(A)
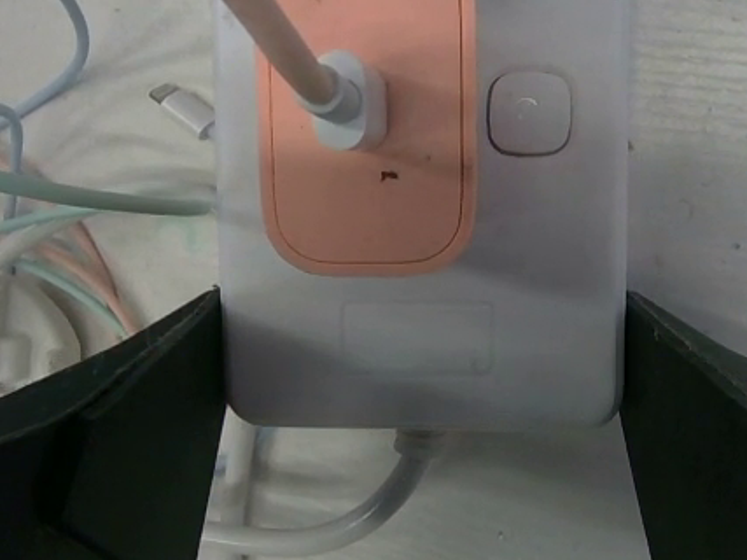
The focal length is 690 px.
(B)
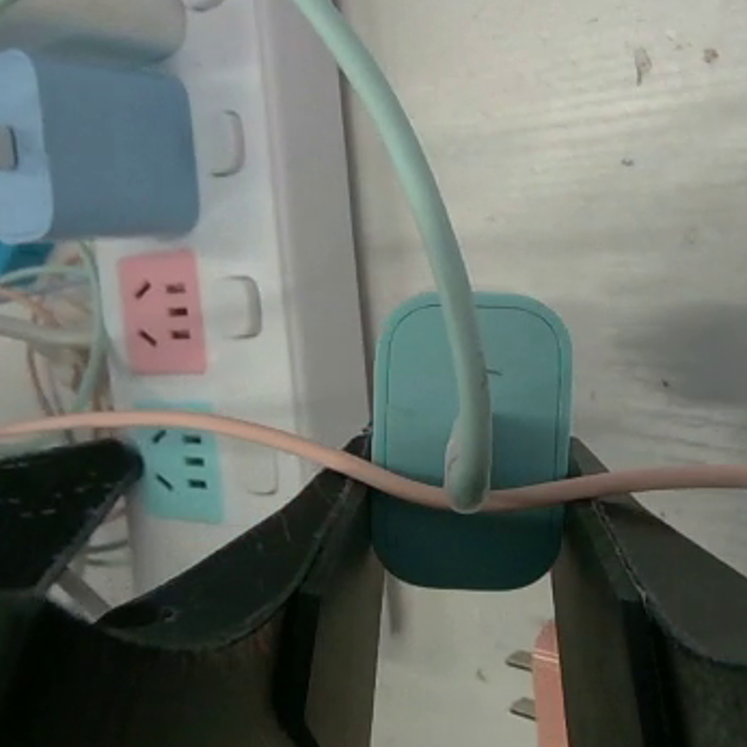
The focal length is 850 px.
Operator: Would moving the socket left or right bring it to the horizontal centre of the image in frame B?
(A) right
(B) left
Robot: A
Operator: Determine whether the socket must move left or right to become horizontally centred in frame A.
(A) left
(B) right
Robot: A
